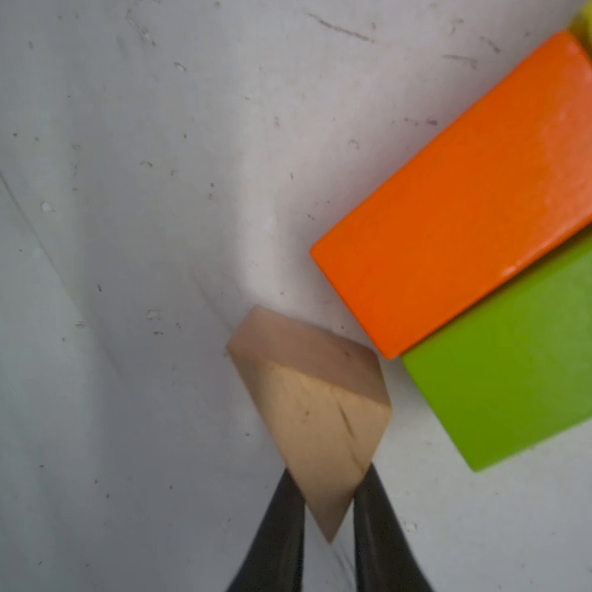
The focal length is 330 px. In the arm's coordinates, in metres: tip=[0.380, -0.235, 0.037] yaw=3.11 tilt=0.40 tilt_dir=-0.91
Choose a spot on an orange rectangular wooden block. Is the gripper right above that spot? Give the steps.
Orange rectangular wooden block: at (480, 195)
Spot straight below the gripper: (332, 479)
Gap right in the image ≈ 0.033 m
Gap up in the image ≈ 0.072 m
Image right, in the arm's axes = (cos(yaw), sin(yaw)) = (cos(3.11), sin(3.11)) = (-1.000, 0.032)
Image up, in the arm's axes = (-sin(yaw), cos(yaw)) = (-0.032, -1.000)
Move = gap right × image right + gap up × image up = 0.033 × (-1.000, 0.032) + 0.072 × (-0.032, -1.000) = (-0.035, -0.071) m
New position = tip + move = (0.380, -0.235) + (-0.035, -0.071) = (0.345, -0.306) m
Distance to move = √((-0.035)² + (-0.071)²) = 0.079 m
Lined up (within 0.02 m)? 0.079 ≥ 0.02, so no
